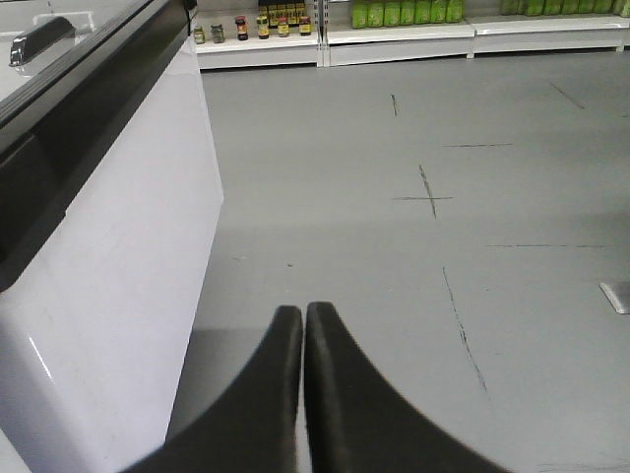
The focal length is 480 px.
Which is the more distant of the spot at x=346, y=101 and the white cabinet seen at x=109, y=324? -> Of the spot at x=346, y=101 and the white cabinet seen at x=109, y=324, the more remote from the camera is the spot at x=346, y=101.
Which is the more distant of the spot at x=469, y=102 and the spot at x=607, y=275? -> Of the spot at x=469, y=102 and the spot at x=607, y=275, the more remote from the camera is the spot at x=469, y=102.
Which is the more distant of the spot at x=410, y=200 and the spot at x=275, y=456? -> Of the spot at x=410, y=200 and the spot at x=275, y=456, the more remote from the camera is the spot at x=410, y=200.
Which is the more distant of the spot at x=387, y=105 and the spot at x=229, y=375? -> Of the spot at x=387, y=105 and the spot at x=229, y=375, the more remote from the camera is the spot at x=387, y=105.
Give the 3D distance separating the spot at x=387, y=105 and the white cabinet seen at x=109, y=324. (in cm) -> Straight-line distance, the spot at x=387, y=105 to the white cabinet seen at x=109, y=324: 221 cm.
